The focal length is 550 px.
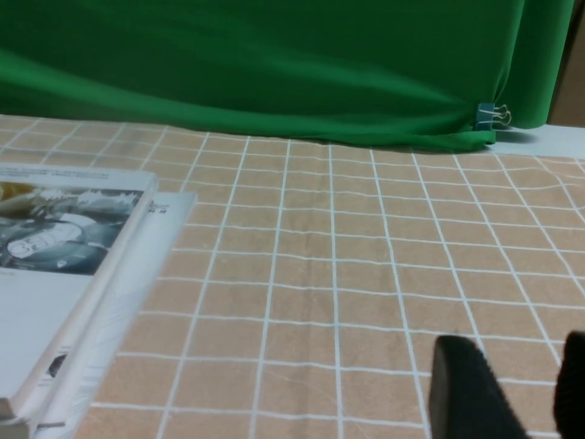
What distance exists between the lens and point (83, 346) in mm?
316

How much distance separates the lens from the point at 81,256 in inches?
13.50

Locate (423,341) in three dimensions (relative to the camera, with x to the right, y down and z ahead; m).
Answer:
(0.080, 0.074, 0.333)

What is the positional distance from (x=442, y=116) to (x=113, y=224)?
0.394 metres

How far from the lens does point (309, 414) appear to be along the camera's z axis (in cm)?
28.3

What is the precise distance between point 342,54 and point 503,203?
23.8 cm

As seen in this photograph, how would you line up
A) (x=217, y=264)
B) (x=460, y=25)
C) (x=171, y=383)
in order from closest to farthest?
(x=171, y=383)
(x=217, y=264)
(x=460, y=25)

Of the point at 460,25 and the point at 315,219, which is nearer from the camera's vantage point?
the point at 315,219

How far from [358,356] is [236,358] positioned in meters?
0.070

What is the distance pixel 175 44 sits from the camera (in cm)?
60.6

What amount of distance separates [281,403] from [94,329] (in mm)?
122

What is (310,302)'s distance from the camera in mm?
362

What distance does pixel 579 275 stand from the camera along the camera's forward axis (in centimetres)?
40.0

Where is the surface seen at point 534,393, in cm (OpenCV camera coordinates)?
(13.4, 9.6, 30.0)

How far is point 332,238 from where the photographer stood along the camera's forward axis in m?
0.430

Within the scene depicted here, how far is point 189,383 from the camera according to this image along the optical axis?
299mm

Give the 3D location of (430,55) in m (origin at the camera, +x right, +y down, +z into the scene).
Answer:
(0.148, -0.176, 0.591)

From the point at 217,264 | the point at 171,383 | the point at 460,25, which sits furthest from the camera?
the point at 460,25

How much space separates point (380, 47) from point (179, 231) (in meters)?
0.310

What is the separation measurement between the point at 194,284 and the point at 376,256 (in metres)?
0.136

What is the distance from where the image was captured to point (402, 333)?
0.339 m

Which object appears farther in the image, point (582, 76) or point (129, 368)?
point (582, 76)

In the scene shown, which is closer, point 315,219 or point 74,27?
point 315,219
